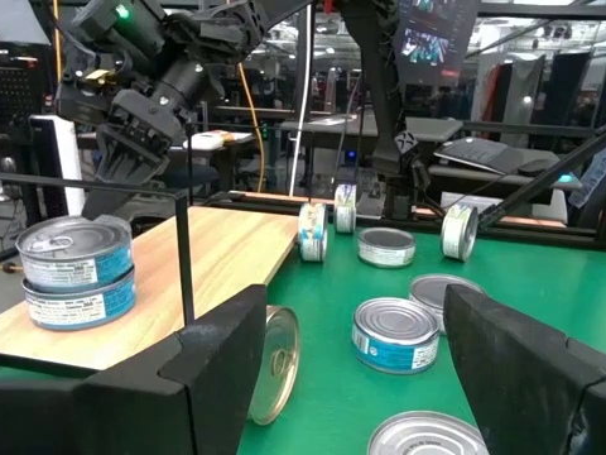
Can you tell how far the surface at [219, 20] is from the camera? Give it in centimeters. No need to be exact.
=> 44
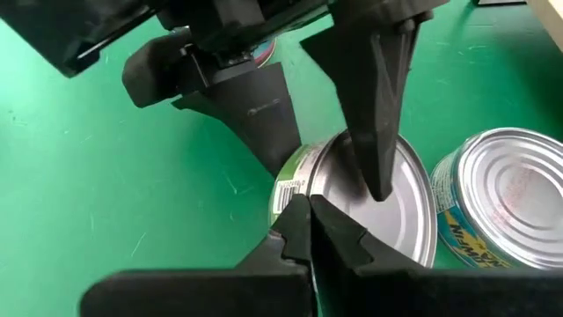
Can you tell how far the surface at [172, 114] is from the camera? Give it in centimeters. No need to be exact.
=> 22
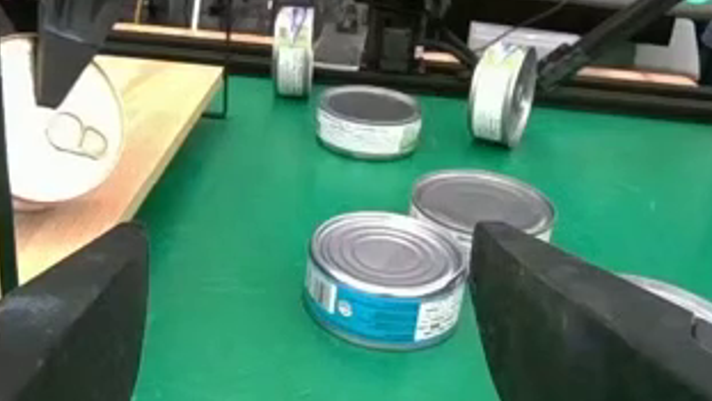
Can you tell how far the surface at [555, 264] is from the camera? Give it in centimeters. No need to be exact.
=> 9
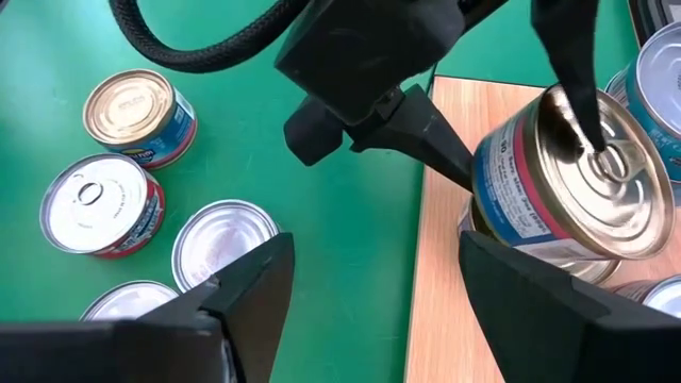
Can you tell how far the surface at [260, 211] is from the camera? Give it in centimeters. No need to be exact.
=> 27
